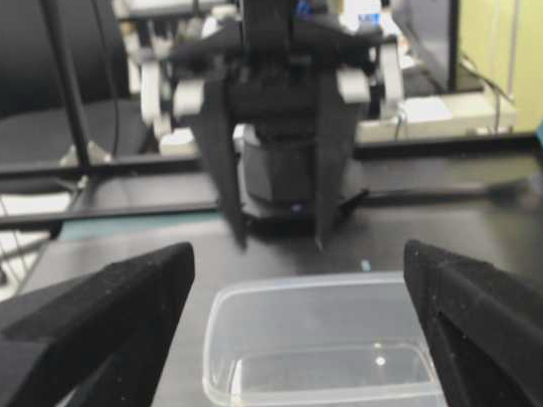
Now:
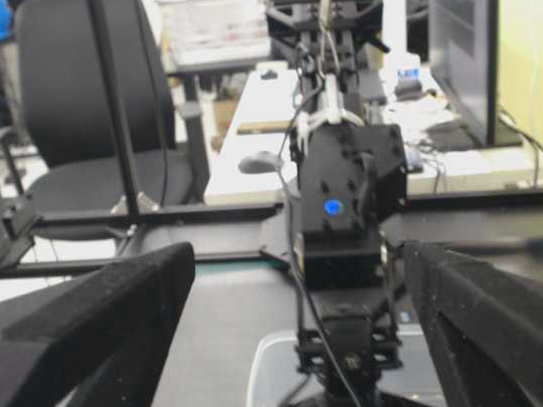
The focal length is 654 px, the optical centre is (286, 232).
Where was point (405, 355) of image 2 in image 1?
[366, 304]
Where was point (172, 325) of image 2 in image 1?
on the gripper
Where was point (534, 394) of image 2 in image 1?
on the gripper
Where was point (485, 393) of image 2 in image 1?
on the gripper
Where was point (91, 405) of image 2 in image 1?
on the gripper
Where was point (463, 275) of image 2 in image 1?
on the gripper
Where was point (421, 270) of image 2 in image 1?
on the gripper
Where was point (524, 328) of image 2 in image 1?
on the gripper
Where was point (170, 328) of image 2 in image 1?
on the gripper
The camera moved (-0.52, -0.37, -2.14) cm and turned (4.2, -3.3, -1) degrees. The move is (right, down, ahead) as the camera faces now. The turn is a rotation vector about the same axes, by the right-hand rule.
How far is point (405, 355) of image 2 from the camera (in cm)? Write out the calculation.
Match in image 1: (366, 304)
Lens distortion: small
With the camera's turn undone = (366, 304) rotated by (-4.2, 3.3, 1) degrees = (404, 356)
Disparity in x = 404 - 405 = -1 px, too small to triangulate
Depth by eye ≈ 59.0 cm
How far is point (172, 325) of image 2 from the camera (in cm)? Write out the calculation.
Match in image 1: it moves with the camera, so can't triangulate
Depth by eye ≈ 14.2 cm
